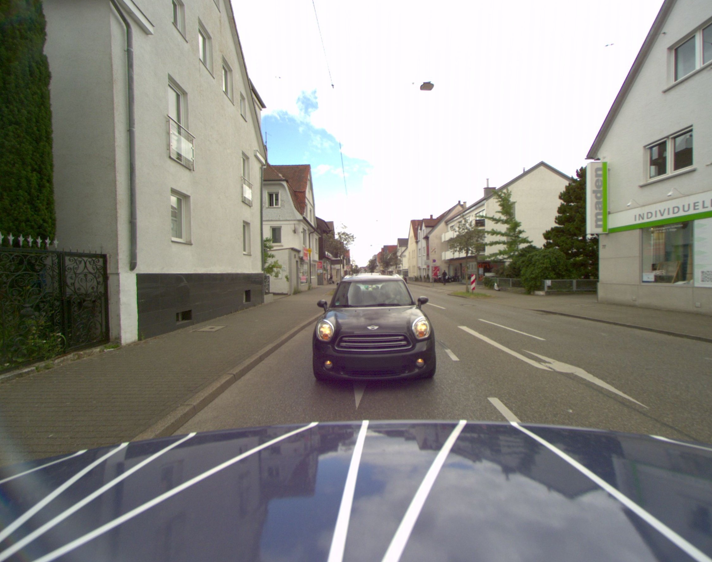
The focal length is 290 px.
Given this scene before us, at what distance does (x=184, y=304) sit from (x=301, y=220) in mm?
16183

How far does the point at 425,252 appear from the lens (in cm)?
4893

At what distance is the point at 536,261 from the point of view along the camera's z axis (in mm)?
17303

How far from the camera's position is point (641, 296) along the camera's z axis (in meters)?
10.6

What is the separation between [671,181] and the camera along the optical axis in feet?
31.3

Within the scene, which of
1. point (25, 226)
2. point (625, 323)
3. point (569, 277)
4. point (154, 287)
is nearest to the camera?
point (25, 226)

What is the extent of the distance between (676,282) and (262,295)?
56.6 ft

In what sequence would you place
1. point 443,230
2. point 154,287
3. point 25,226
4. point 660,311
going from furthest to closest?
point 443,230 → point 660,311 → point 154,287 → point 25,226

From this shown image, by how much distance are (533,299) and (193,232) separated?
16621 mm

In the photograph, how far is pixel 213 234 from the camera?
31.9 ft

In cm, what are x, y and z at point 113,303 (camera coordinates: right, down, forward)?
(-482, 44, 594)

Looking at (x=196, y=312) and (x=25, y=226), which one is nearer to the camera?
(x=25, y=226)

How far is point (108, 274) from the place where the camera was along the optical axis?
5.89 meters

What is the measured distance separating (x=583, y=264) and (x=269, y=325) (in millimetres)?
18181

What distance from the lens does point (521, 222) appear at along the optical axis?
25.0 metres

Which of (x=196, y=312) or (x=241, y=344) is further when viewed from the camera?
(x=196, y=312)

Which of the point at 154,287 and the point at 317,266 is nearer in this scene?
the point at 154,287

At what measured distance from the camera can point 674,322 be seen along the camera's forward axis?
8.29m

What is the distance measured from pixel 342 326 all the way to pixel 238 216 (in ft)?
30.8

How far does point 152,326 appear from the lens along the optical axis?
691 cm

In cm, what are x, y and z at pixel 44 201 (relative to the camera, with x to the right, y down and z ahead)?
(-511, -130, 492)

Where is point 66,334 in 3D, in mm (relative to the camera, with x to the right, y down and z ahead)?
(-4933, 911, 5128)

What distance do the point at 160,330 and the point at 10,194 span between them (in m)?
3.66
